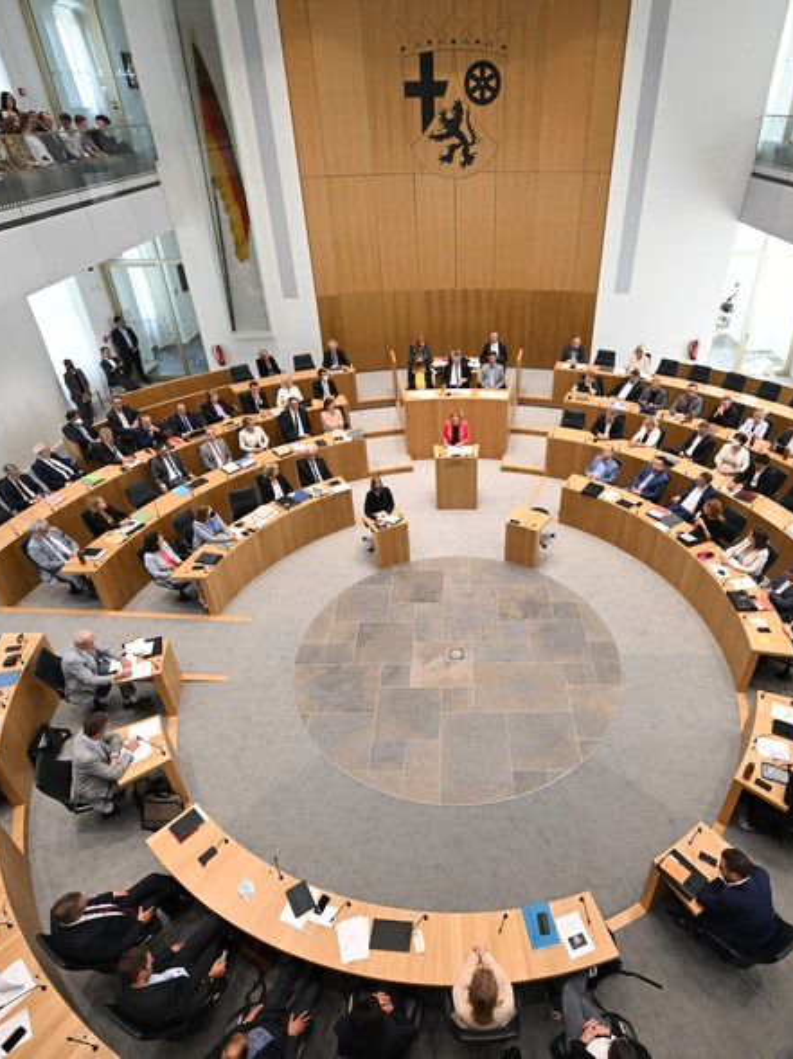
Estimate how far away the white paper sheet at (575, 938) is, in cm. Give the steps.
Opposite edges: (563, 915), (583, 956)
True span ~ 31.5 cm
Apparent span = sqrt((583 - 563)**2 + (956 - 915)**2) = 46 px
Focal length ~ 630 px
Distance from the camera = focal length * true span / apparent span = 630 * 31.5 / 46 = 431.4 cm
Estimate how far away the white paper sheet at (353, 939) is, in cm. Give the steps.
Opposite edges: (353, 916), (353, 962)
True span ~ 32.1 cm
Apparent span = 962 - 916 = 46 px
Distance from the camera = focal length * true span / apparent span = 630 * 32.1 / 46 = 439.6 cm
